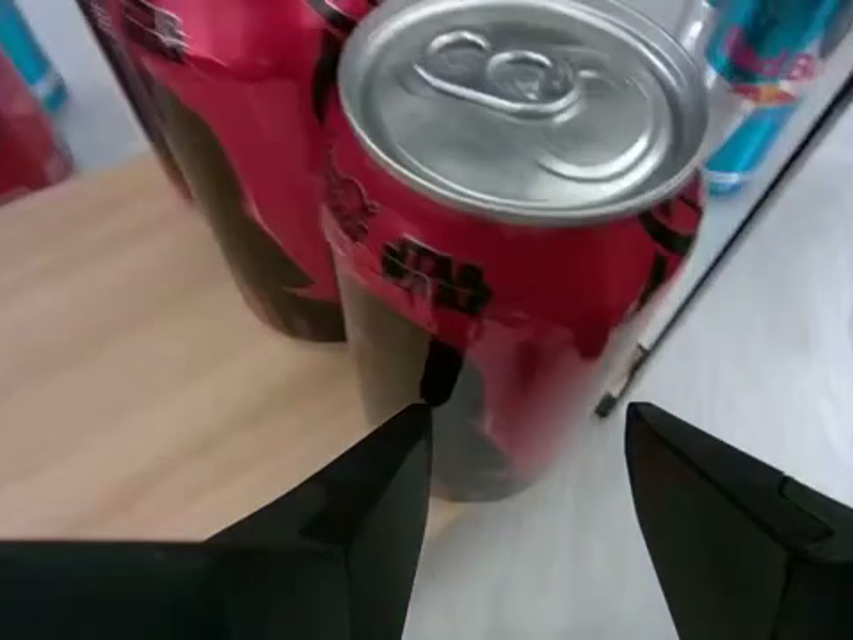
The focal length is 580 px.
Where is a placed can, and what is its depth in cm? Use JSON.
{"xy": [521, 121], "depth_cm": 8.1}
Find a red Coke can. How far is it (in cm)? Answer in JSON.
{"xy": [237, 56], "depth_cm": 10.5}
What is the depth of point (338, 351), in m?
0.197
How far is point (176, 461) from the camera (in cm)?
17.2
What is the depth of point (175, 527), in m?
0.162
